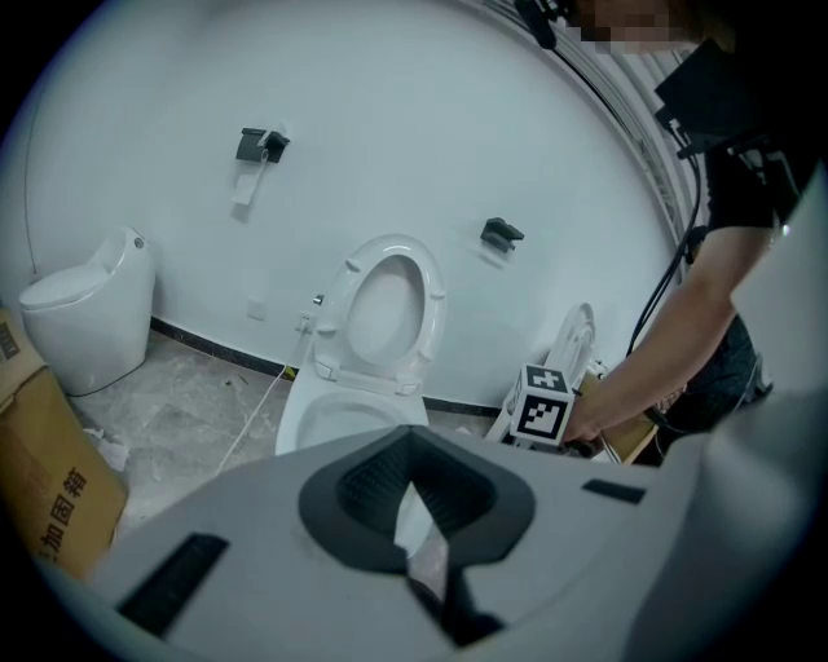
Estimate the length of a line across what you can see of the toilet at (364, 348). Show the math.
Physical span ≈ 35.4 cm
Endpoints: (312, 340), (433, 360)
Span in the image = sqrt((433 - 312)^2 + (360 - 340)^2) = 123 px
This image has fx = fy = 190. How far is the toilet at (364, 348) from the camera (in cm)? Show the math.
Distance = focal length * physical span / span in the image = 190 * 35.4 / 123 = 54.7 cm
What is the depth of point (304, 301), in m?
0.811
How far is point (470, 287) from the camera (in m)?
0.949
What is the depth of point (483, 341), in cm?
108.1
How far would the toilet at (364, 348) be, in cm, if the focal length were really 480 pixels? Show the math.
Distance = focal length * physical span / span in the image = 480 * 35.4 / 123 = 138.1 cm
